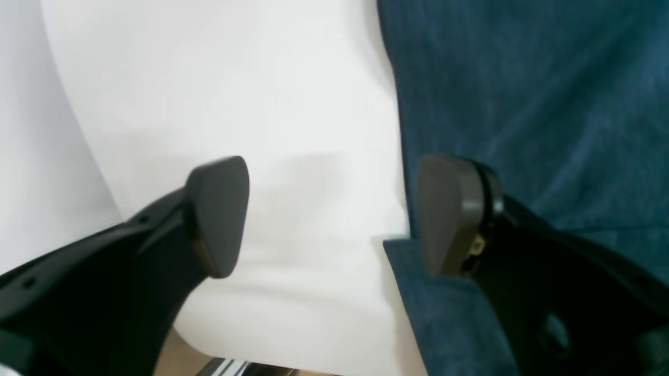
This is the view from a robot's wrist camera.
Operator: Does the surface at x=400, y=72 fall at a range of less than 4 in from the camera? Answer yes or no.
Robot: no
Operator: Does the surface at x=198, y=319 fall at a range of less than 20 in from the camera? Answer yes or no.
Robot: yes
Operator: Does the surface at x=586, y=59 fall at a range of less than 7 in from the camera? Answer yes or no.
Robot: yes
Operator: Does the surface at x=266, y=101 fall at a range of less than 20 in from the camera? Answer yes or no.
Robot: yes
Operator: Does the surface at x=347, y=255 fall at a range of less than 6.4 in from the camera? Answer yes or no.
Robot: no
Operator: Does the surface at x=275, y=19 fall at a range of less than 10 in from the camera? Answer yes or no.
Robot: yes
